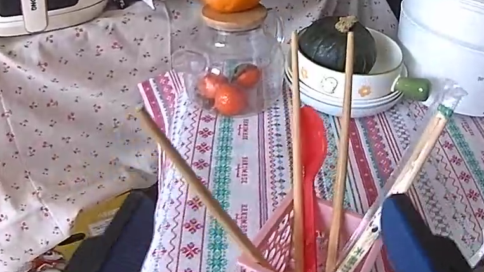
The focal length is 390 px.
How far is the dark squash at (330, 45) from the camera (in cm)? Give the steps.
True span ≈ 10.0 cm
Edge pixels: (299, 45), (375, 45)
Span in the image = 375 - 299 = 76 px
Depth = focal length · true span / span in the image = 390 · 10.0 / 76 = 51.3 cm
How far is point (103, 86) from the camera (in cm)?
57.2
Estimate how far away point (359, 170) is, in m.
0.427
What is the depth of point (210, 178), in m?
0.407
